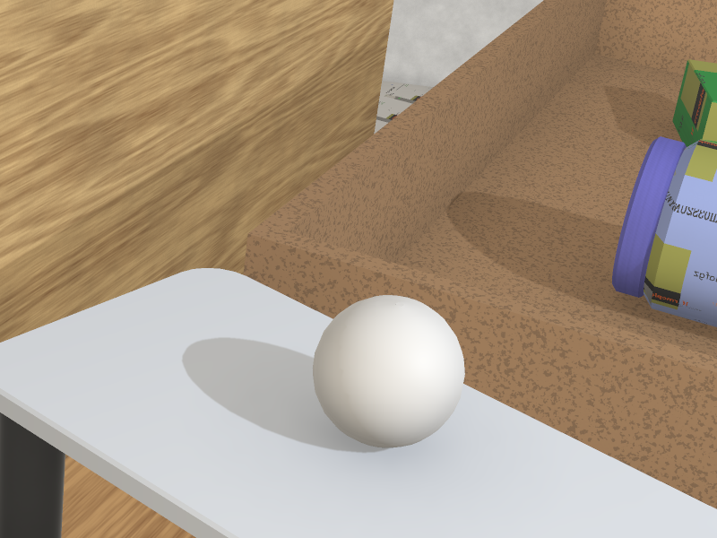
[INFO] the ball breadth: 4 cm
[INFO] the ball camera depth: 37 cm
